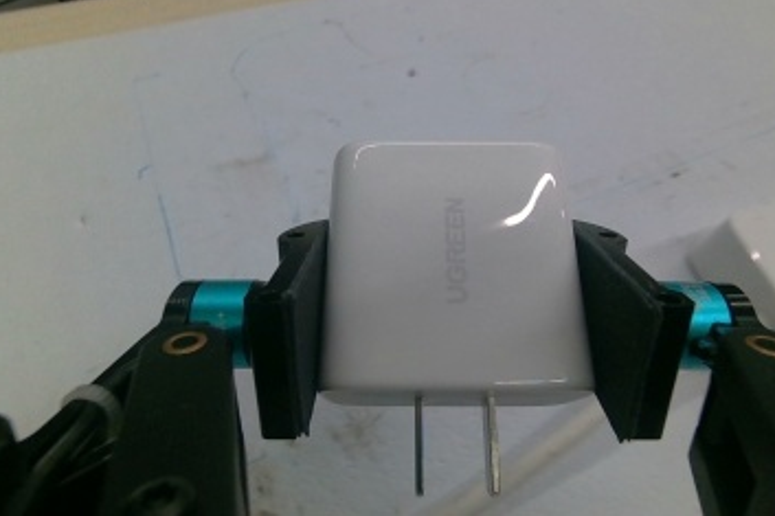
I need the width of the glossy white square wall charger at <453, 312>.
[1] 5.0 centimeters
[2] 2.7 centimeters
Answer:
1
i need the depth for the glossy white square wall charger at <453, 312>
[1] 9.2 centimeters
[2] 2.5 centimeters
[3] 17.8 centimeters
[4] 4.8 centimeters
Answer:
1
